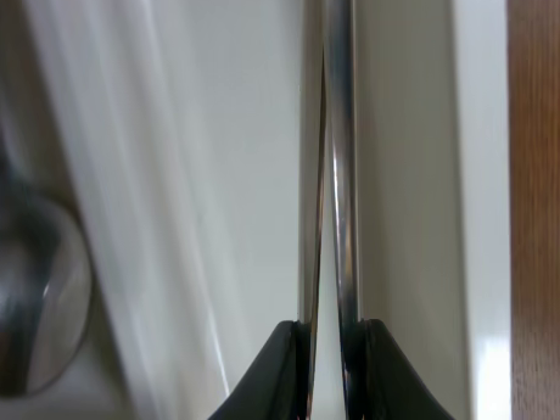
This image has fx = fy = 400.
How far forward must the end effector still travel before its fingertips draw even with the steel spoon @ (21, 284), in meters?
0.033 m

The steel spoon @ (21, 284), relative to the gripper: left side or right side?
left

